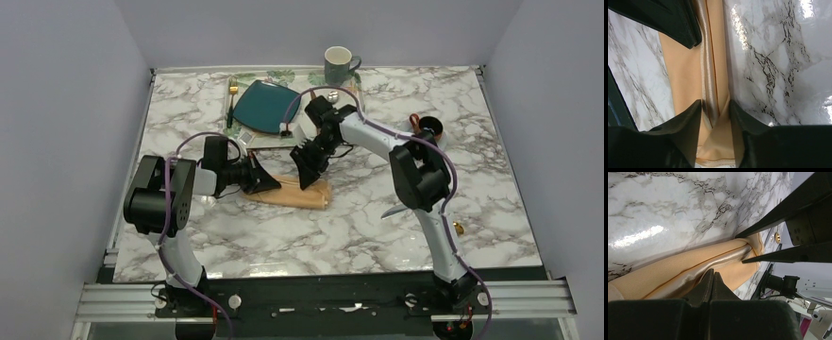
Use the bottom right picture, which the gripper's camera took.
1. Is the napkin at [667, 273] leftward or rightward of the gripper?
left
